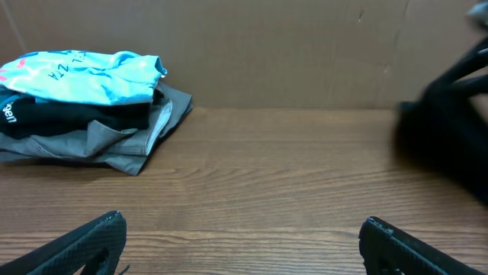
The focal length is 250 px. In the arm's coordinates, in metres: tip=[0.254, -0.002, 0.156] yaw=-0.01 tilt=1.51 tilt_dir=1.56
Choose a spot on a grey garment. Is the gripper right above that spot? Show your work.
Grey garment: pixel (97, 145)
Going straight down, the gripper lands: below the picture
Error right in the picture ~ -0.200 m
Error up in the picture ~ 0.224 m
Picture right, in the arm's axes = (cos(yaw), sin(yaw)) = (cos(-0.01), sin(-0.01)) = (1.000, -0.010)
Picture up, in the arm's axes = (-sin(yaw), cos(yaw)) = (0.010, 1.000)
Move = error right * picture right + error up * picture up = -0.200 * (1.000, -0.010) + 0.224 * (0.010, 1.000) = (-0.198, 0.226) m
Goal = tip + move = (0.254, -0.002) + (-0.198, 0.226) = (0.056, 0.224) m
Length of the move = sqrt((-0.198)**2 + 0.226**2) = 0.300 m
Lined up (within 0.02 m)? 0.300 >= 0.02, so no
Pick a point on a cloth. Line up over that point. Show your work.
Cloth: pixel (73, 76)
Going straight down, the gripper lands: below the picture
Error right in the picture ~ -0.262 m
Error up in the picture ~ 0.306 m
Picture right, in the arm's axes = (cos(yaw), sin(yaw)) = (cos(-0.01), sin(-0.01)) = (1.000, -0.010)
Picture up, in the arm's axes = (-sin(yaw), cos(yaw)) = (0.010, 1.000)
Move = error right * picture right + error up * picture up = -0.262 * (1.000, -0.010) + 0.306 * (0.010, 1.000) = (-0.259, 0.309) m
Goal = tip + move = (0.254, -0.002) + (-0.259, 0.309) = (-0.005, 0.307) m
Length of the move = sqrt((-0.259)**2 + 0.309**2) = 0.403 m
Already lined up (within 0.02 m)? 0.403 >= 0.02, so no
